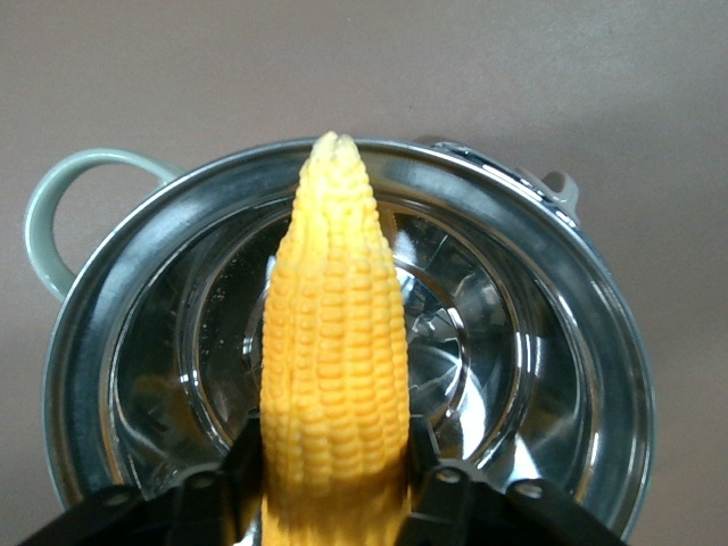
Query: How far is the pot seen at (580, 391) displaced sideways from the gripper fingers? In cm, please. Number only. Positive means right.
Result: 9.6
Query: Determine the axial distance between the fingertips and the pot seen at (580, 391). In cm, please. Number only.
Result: 1.1
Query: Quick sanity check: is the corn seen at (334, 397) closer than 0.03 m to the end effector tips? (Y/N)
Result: N
